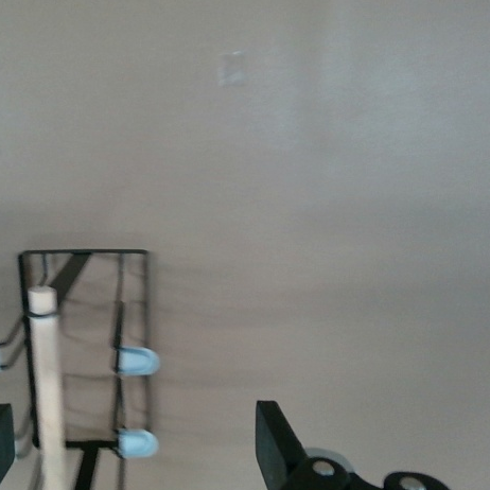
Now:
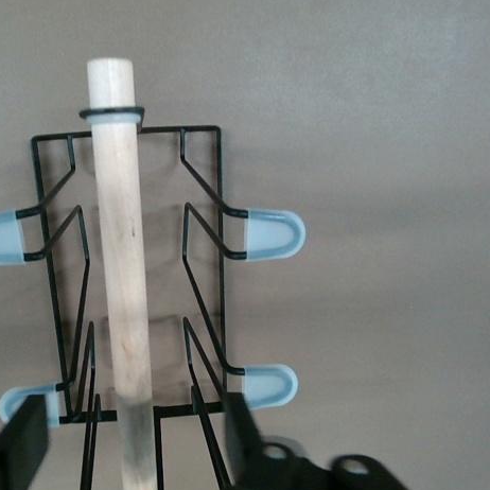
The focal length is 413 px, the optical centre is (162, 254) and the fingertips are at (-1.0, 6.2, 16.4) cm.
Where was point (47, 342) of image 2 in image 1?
[23, 389]
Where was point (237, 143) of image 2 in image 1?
[161, 262]
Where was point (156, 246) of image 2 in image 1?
[102, 327]
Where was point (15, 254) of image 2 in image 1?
out of view
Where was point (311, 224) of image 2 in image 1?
[214, 318]
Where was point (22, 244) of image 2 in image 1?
out of view
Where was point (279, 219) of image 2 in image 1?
[139, 353]
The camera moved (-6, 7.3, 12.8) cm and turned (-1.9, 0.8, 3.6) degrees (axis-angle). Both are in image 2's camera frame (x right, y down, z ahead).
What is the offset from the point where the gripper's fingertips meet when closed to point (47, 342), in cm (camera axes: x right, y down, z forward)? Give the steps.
Same point in image 1: (23, 389)
Lens distortion: small
With the camera's turn undone = (23, 389) rotated by (1.9, -0.8, -3.6) degrees = (26, 383)
Disparity in y = 383 - 342 = 41 px
Pixels from centre = 383 - 254 = 129 px
Depth = (focal length · move down - pixels from centre · move ahead) / disparity = (413 · 7.3 - 129 · 12.8) / 41 = (3014.9 - 1651.2) / 41 = 1363.7 / 41 = 33.3 cm
Right of the camera = (x - centre x) · depth / focal length = (47 - 162) · 33.3 / 413 = -9.3 cm
Down from the camera = (y - centre y) · depth / focal length = (342 - 254) · 33.3 / 413 = 7.1 cm
Offset = (right, down, depth) - fingertips = (-9.3, 7.1, 33.3) - (-1.0, 6.2, 16.4) = (-8.3, 0.9, 16.9) cm
Would closing now pinch that exact spot? no
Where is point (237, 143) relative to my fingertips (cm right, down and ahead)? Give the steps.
Same point in image 1: (161, 262)
Lens distortion: small
With the camera's turn undone = (161, 262) rotated by (1.9, -0.8, -3.6) degrees = (155, 249)
Disparity in y = 249 - 143 = 106 px
Pixels from centre = 249 - 254 = -5 px
Depth = (focal length · move down - pixels from centre · move ahead) / disparity = (413 · 7.3 - (-5) · 12.8) / 106 = (3014.9 - (-64)) / 106 = 3078.9 / 106 = 29.0 cm
Right of the camera = (x - centre x) · depth / focal length = (237 - 162) · 29.0 / 413 = 5.3 cm
Down from the camera = (y - centre y) · depth / focal length = (143 - 254) · 29.0 / 413 = -7.8 cm
Offset = (right, down, depth) - fingertips = (5.3, -7.8, 29.0) - (-1.0, 6.2, 16.4) = (6.3, -14.0, 12.6) cm
Would closing now pinch that exact spot? no
